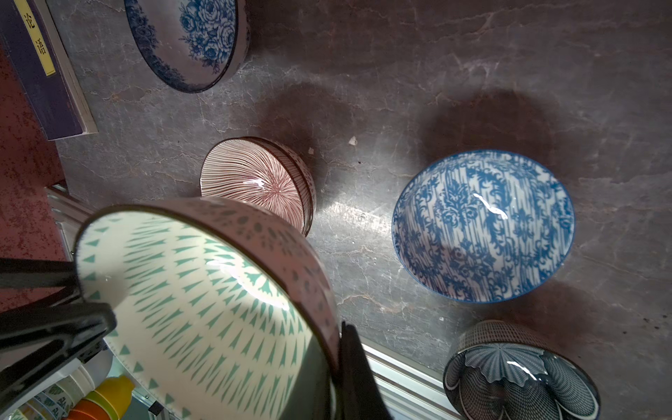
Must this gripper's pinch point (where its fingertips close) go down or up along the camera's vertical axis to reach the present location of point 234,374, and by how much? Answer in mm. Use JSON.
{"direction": "down", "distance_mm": 34}

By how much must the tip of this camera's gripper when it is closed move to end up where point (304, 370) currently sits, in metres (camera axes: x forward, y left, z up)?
(-0.024, 0.009, 0.004)

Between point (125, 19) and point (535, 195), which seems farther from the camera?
point (125, 19)

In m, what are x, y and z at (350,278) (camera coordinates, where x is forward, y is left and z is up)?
(0.298, -0.023, -0.086)

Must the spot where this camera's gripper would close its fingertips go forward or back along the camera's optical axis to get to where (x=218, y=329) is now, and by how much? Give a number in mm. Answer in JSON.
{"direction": "forward", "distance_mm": 41}

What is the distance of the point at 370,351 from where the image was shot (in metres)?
0.327

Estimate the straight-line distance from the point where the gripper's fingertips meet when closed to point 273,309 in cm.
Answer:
6.0

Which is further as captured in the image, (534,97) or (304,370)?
(534,97)

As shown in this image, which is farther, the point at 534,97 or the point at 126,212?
the point at 534,97

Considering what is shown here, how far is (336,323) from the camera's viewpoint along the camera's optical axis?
81 millimetres

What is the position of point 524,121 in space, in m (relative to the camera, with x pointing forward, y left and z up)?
(0.190, -0.155, 0.063)

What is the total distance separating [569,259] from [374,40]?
0.253 metres

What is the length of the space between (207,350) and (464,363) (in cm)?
26.6

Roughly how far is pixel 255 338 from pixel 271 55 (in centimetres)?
23.6

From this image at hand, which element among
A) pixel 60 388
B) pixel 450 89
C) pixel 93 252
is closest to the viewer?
pixel 93 252

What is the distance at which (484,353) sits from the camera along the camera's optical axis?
0.259 metres

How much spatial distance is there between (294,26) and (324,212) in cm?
17.6

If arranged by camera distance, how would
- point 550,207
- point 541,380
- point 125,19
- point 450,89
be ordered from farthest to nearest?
point 125,19
point 541,380
point 450,89
point 550,207

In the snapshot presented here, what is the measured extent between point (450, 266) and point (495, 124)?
12.1 cm

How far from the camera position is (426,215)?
0.226 m

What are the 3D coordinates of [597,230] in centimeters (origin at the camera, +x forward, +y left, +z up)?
(19.9, -22.5, -2.0)

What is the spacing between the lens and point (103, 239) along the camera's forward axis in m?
0.096

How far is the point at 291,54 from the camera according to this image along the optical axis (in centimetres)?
23.1

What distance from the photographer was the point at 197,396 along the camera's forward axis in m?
0.119

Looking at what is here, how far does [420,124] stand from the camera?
8.45 inches

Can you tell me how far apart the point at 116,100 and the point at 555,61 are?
48.8 cm

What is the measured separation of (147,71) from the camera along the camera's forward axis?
29.2 centimetres
